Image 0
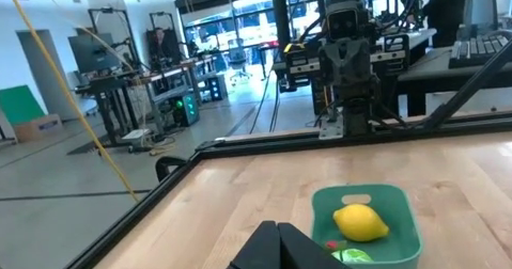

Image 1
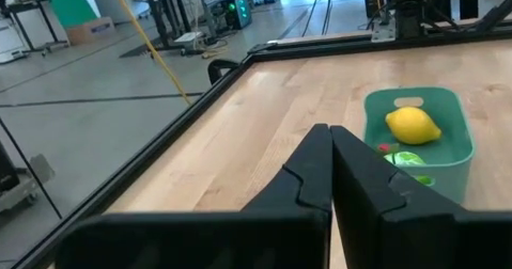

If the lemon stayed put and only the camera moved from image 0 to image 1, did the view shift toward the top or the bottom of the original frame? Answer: The bottom
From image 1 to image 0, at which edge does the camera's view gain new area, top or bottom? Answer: Top
